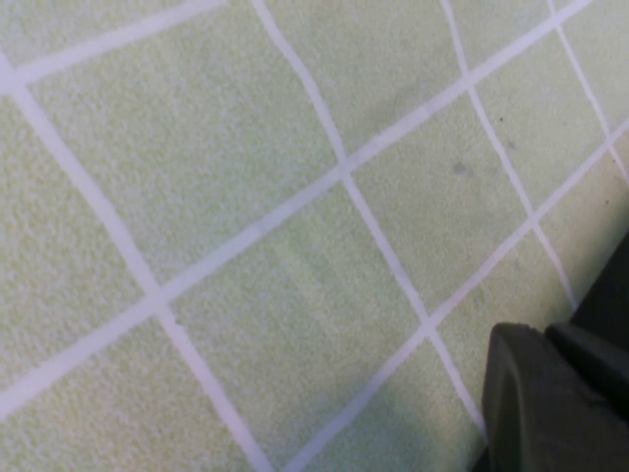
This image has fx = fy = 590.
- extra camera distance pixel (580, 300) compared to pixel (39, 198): 70mm
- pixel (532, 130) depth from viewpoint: 163mm
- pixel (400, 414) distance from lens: 125mm
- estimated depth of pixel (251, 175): 114mm
